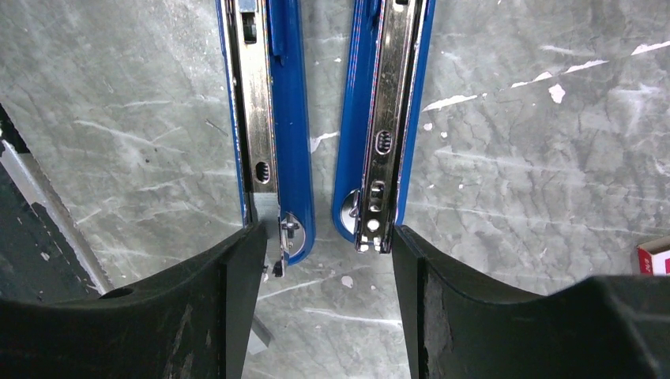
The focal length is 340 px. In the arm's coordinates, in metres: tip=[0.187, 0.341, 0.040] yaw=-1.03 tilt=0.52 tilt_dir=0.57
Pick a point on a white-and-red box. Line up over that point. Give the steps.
White-and-red box: at (652, 250)
Spot straight below the gripper: (331, 207)
Gap right in the image ≈ 0.171 m
Gap up in the image ≈ -0.026 m
Image right, in the arm's axes = (cos(yaw), sin(yaw)) = (cos(-1.03), sin(-1.03)) = (0.515, -0.857)
Image up, in the arm's axes = (-sin(yaw), cos(yaw)) = (0.857, 0.515)
Move = gap right × image right + gap up × image up = 0.171 × (0.515, -0.857) + (-0.026) × (0.857, 0.515) = (0.066, -0.160) m
New position = tip + move = (0.187, 0.341) + (0.066, -0.160) = (0.253, 0.181) m
Length of the move = √(0.066² + (-0.160)²) = 0.173 m
Lined up to begin with (within 0.02 m)? 0.173 ≥ 0.02, so no
